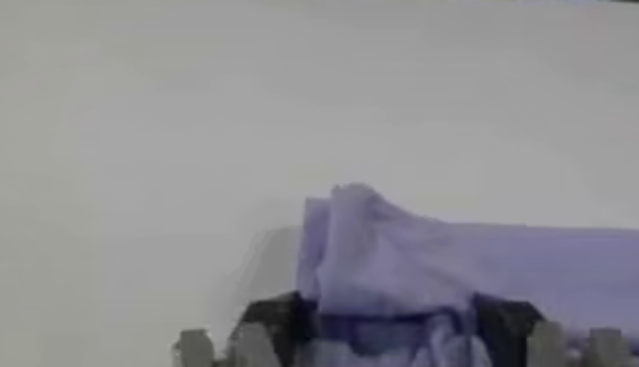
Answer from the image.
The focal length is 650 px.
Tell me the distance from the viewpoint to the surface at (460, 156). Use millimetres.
Around 334 millimetres.

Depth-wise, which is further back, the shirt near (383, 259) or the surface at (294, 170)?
Probably the surface at (294, 170).

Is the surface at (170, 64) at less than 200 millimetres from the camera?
No.

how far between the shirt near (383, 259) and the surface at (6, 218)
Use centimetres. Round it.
Approximately 16 centimetres.

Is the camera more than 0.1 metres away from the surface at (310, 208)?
Yes.

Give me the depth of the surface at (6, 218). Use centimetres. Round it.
29 centimetres or so.

